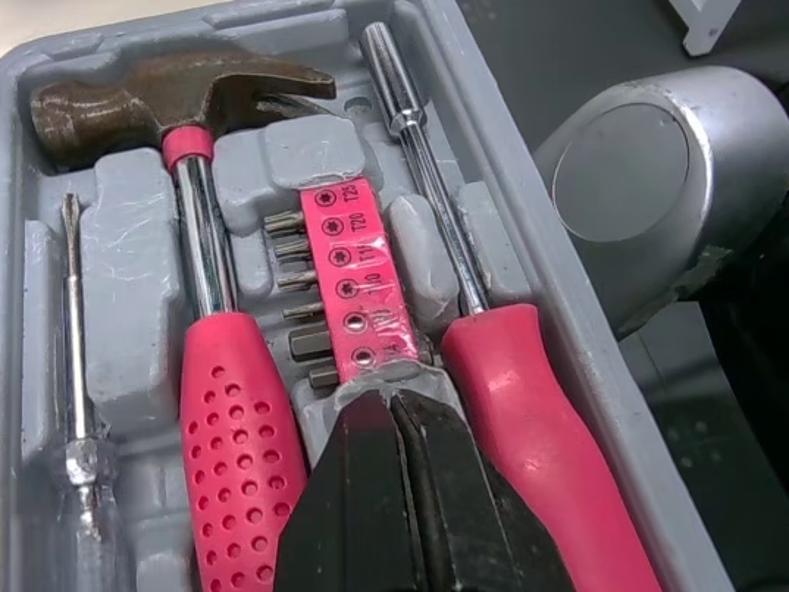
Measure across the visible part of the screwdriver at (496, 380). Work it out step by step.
True size ≈ 1.6 cm
Edges: (462, 396), (547, 357)
Size in the image = √((547 − 462)² + (396 − 357)²) = 94 px
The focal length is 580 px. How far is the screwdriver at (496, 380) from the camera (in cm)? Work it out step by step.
Distance = focal length × true size / size in the image = 580 × 1.6 / 94 = 9.9 cm
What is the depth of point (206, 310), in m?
0.117
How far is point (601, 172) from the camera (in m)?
0.239
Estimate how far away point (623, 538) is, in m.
0.087
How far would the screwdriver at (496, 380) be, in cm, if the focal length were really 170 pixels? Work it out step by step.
Distance = focal length × true size / size in the image = 170 × 1.6 / 94 = 2.9 cm
